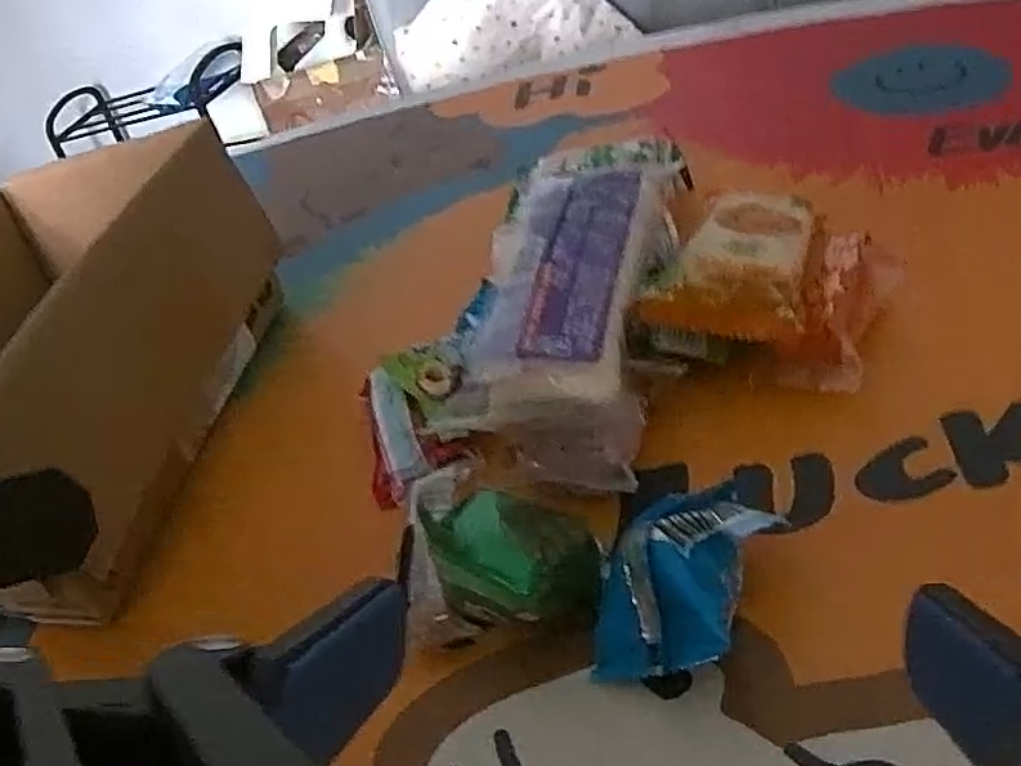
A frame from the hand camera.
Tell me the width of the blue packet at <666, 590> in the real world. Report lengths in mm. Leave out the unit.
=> 37
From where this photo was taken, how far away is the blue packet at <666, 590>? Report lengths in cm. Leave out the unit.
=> 23.3
